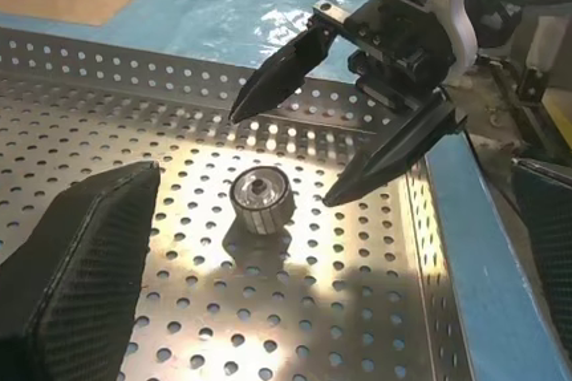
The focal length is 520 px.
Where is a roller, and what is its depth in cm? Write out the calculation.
Position in the image: (262, 201)
Opposite edges: (256, 168), (268, 234)
Size in the image = √((268 − 256)² + (234 − 168)²) = 67 px
Actual size ≈ 3.9 cm
Distance from the camera = focal length × actual size / size in the image = 520 × 3.9 / 67 = 30.3 cm
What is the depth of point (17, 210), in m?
0.285
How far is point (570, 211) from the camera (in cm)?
8.3
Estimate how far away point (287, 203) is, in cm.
29.3
